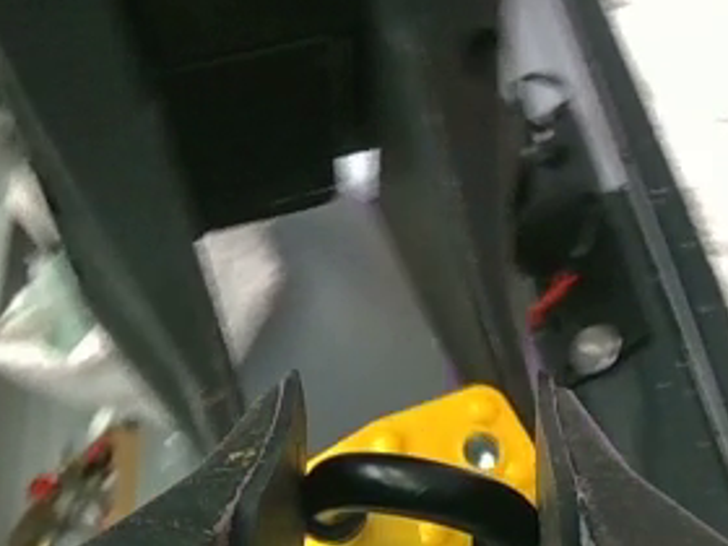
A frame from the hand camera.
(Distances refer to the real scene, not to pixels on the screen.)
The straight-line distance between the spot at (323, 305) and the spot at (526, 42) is 10 inches.
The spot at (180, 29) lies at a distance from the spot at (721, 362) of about 16 inches.
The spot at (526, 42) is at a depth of 29 inches.
